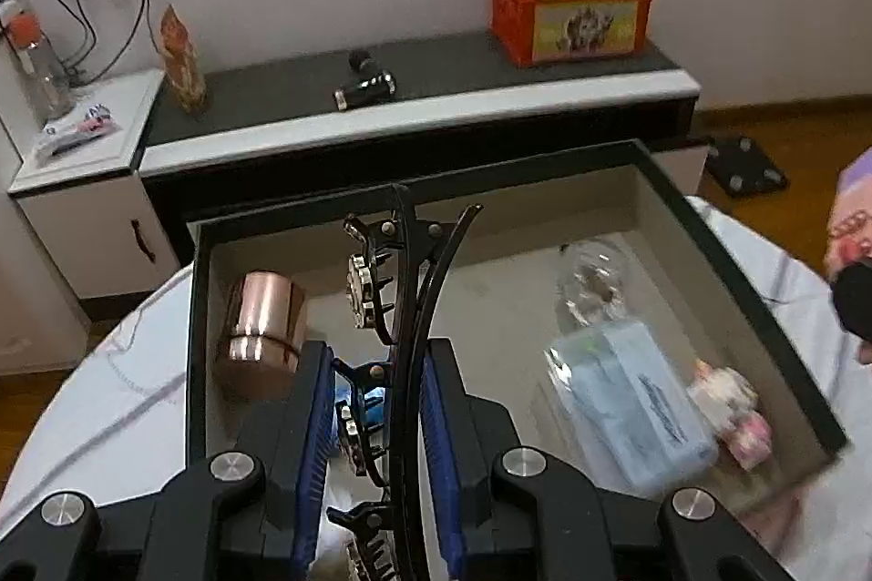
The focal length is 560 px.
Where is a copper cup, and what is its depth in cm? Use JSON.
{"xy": [261, 333], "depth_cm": 27.0}
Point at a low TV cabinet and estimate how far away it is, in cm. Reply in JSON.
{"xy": [427, 106], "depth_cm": 106.8}
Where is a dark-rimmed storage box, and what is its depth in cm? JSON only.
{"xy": [760, 315], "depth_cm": 22.9}
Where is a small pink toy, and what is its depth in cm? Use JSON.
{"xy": [733, 415], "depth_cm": 21.0}
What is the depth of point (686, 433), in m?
0.210
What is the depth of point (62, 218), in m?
1.050
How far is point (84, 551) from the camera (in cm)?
5.7
